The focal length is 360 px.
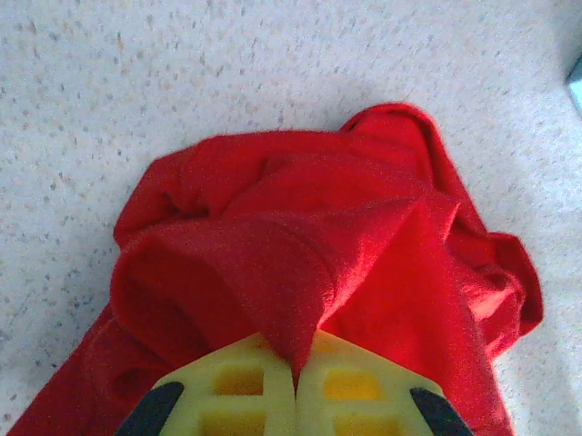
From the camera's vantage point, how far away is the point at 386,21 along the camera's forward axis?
0.933ft

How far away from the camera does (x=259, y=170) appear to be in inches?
7.42

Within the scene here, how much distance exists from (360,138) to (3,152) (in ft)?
0.611

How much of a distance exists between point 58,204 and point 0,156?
0.033 m

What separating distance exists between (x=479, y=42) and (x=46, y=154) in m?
0.370

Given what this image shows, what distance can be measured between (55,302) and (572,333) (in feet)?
1.587

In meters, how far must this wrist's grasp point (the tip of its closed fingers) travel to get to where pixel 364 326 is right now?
0.056

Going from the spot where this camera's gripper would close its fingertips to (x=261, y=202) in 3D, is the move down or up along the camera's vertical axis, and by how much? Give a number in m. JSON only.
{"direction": "up", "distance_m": 0.042}

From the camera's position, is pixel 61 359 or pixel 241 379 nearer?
pixel 241 379

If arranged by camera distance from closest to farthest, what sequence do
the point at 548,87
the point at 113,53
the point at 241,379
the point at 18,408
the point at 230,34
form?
1. the point at 241,379
2. the point at 18,408
3. the point at 113,53
4. the point at 230,34
5. the point at 548,87

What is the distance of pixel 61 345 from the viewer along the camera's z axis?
17.8cm

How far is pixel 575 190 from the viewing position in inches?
15.73

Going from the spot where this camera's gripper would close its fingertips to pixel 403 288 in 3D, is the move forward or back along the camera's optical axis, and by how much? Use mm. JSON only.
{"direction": "forward", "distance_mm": 48}

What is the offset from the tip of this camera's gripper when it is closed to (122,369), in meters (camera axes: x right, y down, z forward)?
(-0.066, 0.024, 0.042)

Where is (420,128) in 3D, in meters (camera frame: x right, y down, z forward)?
(0.089, -0.061, 0.243)

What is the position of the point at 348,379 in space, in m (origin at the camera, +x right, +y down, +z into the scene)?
(0.012, 0.033, 0.071)

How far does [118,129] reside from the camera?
0.194m

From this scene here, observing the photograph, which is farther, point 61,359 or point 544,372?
point 544,372

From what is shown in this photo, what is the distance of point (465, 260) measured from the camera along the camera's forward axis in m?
0.285

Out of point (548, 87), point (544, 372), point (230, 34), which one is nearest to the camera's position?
point (230, 34)

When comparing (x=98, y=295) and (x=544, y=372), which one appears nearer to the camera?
(x=98, y=295)

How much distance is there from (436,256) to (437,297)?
16 mm

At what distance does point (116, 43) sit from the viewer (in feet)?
0.642

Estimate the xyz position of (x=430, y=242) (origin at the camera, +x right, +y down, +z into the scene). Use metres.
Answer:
(0.056, 0.010, 0.141)

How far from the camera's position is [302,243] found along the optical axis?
0.302ft

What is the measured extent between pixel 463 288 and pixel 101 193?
0.227m

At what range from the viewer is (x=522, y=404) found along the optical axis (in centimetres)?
34.1
